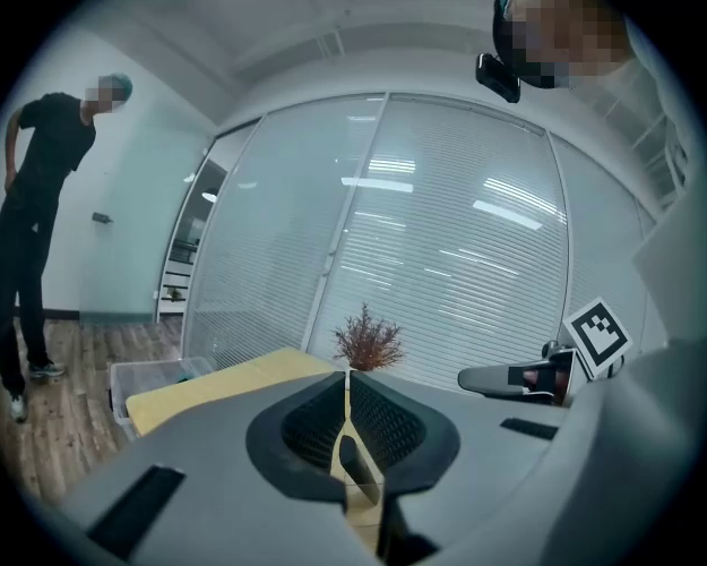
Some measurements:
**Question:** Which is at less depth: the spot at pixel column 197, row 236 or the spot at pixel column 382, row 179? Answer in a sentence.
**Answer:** The spot at pixel column 197, row 236 and the spot at pixel column 382, row 179 differ in depth, and the closer of them is the spot at pixel column 382, row 179.

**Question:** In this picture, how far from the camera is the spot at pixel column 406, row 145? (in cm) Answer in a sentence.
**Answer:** Along the camera's viewing axis, the spot at pixel column 406, row 145 is 72.7 cm out.

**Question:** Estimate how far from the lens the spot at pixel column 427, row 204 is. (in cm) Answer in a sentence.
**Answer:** Relative to the camera, the spot at pixel column 427, row 204 sits at a depth of 67.7 cm.

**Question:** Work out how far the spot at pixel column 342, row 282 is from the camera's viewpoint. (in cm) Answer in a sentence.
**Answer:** The spot at pixel column 342, row 282 lies at roughly 73.2 cm from the camera.

